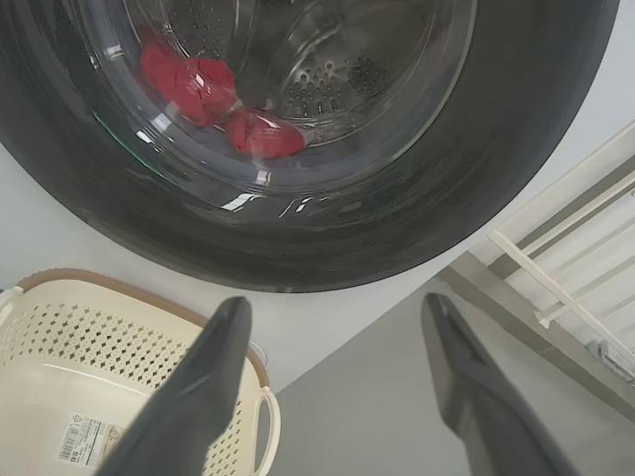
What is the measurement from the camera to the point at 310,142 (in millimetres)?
438

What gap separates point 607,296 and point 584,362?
289 millimetres

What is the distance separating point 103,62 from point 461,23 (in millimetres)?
290

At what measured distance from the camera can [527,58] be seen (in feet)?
0.991

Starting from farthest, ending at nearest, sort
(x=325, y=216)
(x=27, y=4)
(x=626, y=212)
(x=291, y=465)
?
(x=626, y=212), (x=291, y=465), (x=325, y=216), (x=27, y=4)

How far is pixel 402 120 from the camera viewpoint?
373 millimetres

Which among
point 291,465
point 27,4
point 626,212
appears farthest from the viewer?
point 626,212

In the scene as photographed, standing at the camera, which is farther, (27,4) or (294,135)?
(294,135)

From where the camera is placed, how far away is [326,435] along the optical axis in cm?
70.1

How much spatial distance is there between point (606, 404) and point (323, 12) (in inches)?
80.84

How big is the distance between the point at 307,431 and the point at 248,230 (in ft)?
1.388

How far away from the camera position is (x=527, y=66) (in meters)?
0.304

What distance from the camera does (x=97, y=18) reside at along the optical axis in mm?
342

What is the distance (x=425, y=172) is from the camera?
0.364 metres

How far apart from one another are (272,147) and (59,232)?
23.5 cm

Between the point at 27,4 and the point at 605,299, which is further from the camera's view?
the point at 605,299

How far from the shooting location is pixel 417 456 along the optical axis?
815 millimetres

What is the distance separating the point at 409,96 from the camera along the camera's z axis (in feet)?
1.207

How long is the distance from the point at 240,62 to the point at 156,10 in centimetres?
8.4

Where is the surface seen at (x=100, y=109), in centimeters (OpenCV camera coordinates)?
(-18.2, -10.9, 36.6)

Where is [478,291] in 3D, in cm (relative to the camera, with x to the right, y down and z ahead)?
(58.4, 19.6, 152.2)

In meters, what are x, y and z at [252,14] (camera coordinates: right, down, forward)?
(-0.058, -0.202, 0.385)

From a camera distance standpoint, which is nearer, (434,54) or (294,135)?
(434,54)
